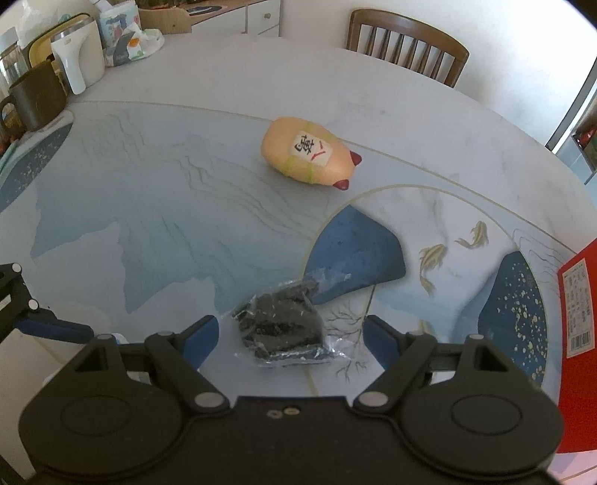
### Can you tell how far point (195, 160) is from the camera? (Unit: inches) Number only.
9.3

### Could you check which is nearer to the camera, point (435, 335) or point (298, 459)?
point (298, 459)

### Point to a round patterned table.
(149, 186)

